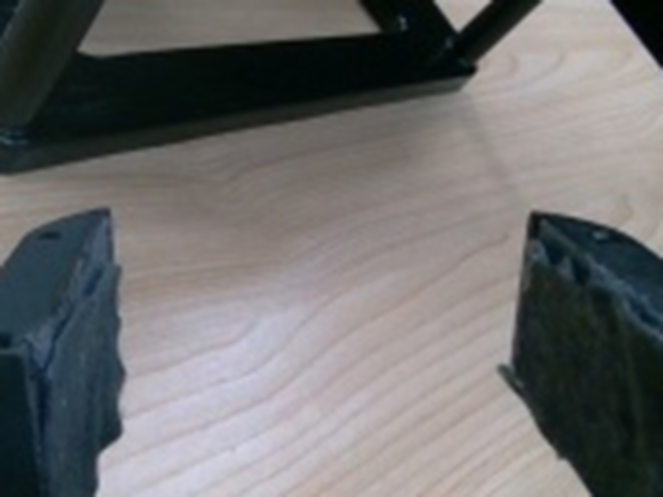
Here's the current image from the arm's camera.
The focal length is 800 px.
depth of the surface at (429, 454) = 251 mm
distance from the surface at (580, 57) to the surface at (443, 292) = 292 mm
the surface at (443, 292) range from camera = 302 mm
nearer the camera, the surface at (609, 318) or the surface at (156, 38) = the surface at (609, 318)
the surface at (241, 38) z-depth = 308 mm
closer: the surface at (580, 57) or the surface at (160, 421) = the surface at (160, 421)
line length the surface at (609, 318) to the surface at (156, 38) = 221 mm
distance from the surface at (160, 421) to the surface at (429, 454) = 93 mm
